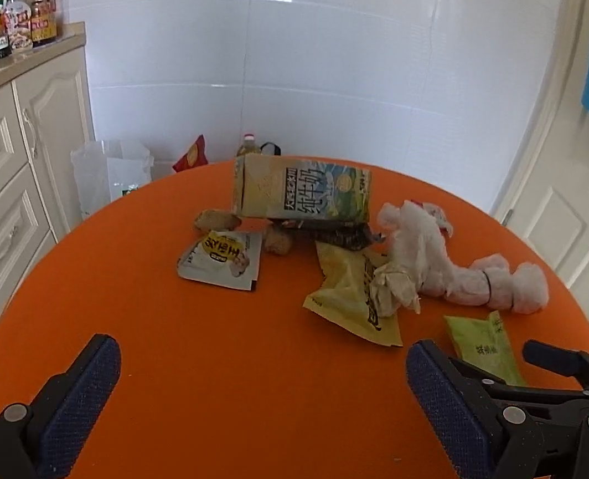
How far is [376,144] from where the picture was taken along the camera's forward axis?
111.5cm

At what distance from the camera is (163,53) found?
34.58 inches

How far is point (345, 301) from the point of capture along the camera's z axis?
0.903 feet

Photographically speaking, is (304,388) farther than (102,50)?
No

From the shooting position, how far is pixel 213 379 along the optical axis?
23.2 cm

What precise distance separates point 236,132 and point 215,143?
8.7 cm

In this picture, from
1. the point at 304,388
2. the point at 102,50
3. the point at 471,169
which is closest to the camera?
the point at 304,388

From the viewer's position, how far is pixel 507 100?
3.148 ft

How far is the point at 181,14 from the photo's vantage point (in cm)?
79.5

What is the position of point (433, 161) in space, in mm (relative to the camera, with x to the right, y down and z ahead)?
(512, -276, 1155)

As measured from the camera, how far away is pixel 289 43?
877mm

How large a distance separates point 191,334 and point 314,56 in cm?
90.2

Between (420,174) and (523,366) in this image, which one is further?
(420,174)

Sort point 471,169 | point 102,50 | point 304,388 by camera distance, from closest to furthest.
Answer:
point 304,388
point 102,50
point 471,169

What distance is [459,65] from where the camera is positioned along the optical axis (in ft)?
2.94

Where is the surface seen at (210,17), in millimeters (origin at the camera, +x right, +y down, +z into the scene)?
(-226, -634, 810)

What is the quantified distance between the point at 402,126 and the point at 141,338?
41.46 inches

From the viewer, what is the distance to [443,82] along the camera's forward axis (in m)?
0.94

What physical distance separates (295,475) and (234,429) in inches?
2.10

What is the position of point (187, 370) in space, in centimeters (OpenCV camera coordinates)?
(-7.7, 9.8, 23.4)

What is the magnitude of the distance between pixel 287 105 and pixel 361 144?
0.28m

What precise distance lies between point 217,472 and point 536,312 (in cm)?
34.7
